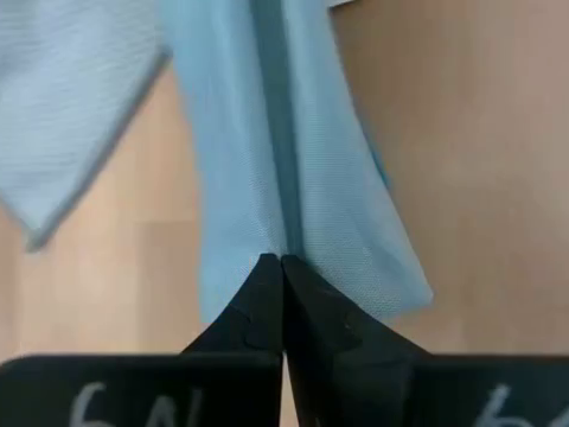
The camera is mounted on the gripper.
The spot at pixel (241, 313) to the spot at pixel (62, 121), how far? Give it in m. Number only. 0.206
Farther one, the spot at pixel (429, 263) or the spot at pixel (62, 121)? spot at pixel (62, 121)
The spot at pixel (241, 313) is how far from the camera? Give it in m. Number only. 0.070
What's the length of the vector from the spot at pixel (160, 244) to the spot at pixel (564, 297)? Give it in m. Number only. 0.162
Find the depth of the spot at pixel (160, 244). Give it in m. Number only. 0.189
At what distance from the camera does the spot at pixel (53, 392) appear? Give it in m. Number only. 0.032
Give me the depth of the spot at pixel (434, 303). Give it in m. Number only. 0.144
